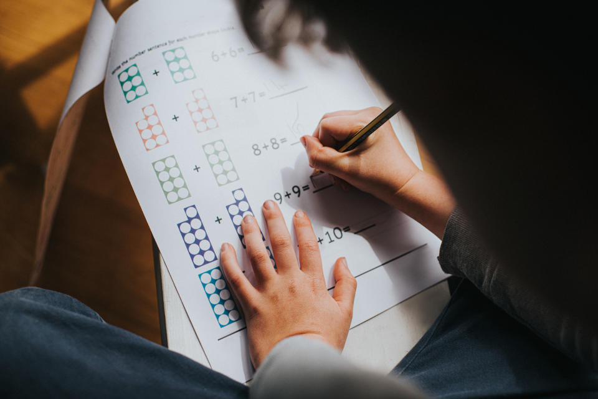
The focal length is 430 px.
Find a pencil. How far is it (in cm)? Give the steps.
Pixel: (366, 131)
Endpoints: (311, 175), (398, 105)
Span in pixels = sqrt((398 - 311)^2 + (175 - 105)^2) = 112 px
Real span ≈ 9.5 cm
Distance = focal length * real span / span in pixels = 430 * 9.5 / 112 = 36.5 cm
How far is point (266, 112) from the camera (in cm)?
42.7
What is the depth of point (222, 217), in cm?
39.1
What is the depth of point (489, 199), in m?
0.160
